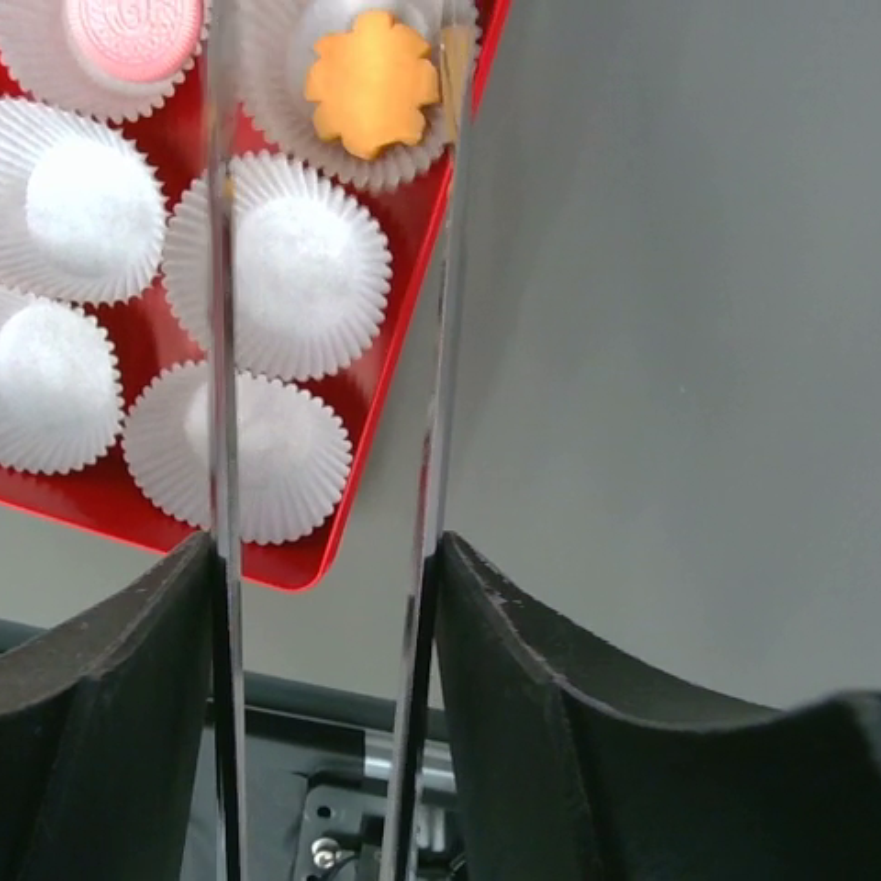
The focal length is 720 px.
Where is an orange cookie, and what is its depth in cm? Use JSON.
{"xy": [373, 74], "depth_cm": 22.6}
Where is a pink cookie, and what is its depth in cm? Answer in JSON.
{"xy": [136, 41], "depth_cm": 23.4}
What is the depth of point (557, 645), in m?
0.088
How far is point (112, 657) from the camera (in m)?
0.081
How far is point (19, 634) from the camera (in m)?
0.329
